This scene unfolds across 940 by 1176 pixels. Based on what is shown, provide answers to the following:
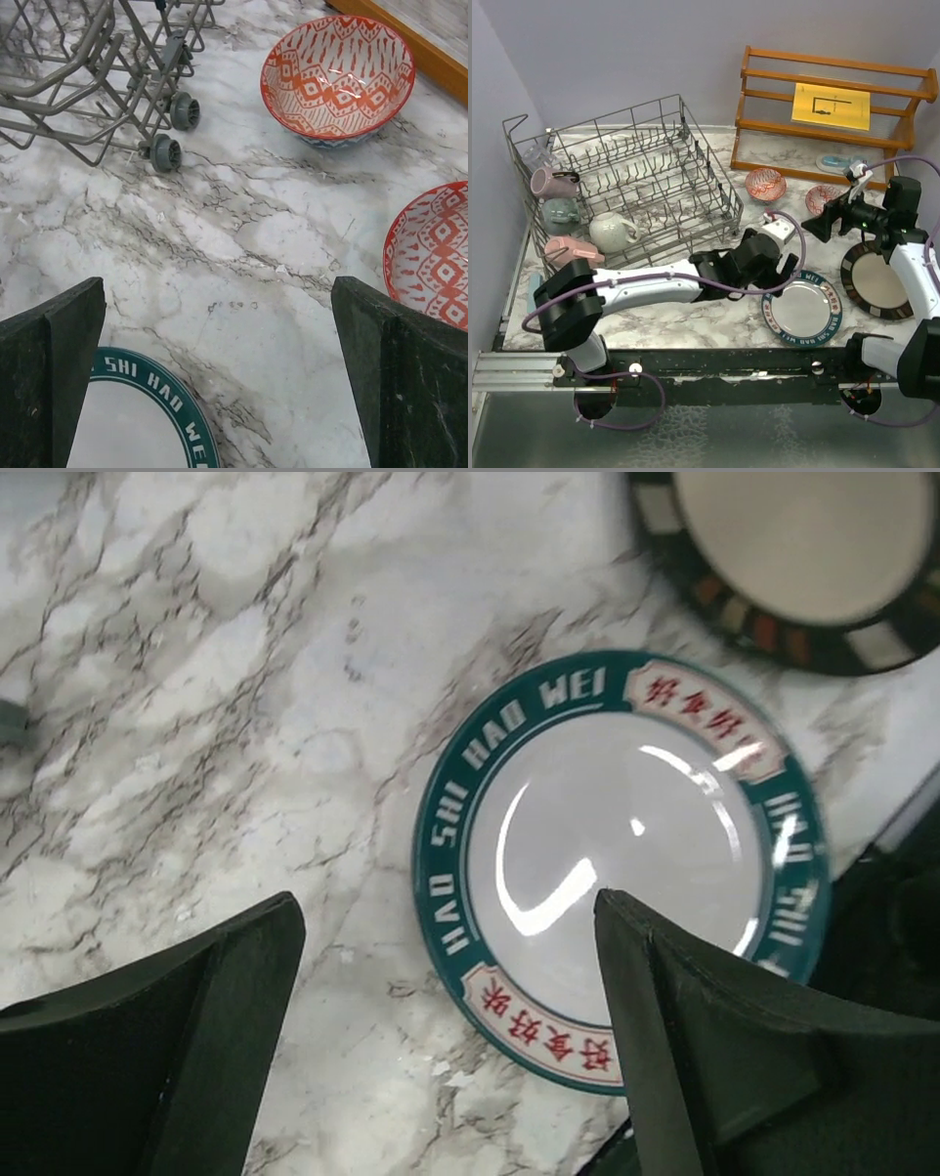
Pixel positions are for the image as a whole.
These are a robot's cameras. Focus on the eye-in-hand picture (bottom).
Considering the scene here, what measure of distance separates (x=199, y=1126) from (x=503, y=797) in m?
0.195

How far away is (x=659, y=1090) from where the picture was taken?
9.9 centimetres

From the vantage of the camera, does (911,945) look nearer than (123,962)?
No

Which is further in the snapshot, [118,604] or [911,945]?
[911,945]

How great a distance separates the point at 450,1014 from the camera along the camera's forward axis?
26.8cm

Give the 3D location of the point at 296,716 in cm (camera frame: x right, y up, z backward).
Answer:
(-8.3, 5.4, -26.6)

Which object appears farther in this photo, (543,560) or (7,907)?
(543,560)

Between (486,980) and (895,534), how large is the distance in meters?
0.335

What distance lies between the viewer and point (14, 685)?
0.246 metres

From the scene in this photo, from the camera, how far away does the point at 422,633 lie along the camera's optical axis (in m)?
0.279

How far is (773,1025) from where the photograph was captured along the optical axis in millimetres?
62

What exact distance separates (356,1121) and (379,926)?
88mm

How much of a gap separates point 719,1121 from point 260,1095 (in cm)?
9.0

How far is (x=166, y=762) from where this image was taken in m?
0.254

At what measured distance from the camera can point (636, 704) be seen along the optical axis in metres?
0.277

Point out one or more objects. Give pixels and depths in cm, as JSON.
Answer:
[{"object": "dark-rimmed beige round plate", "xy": [793, 545], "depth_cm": 31.1}]

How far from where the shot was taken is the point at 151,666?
0.840 ft

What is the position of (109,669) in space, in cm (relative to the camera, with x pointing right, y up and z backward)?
(-16.3, 7.2, -25.3)
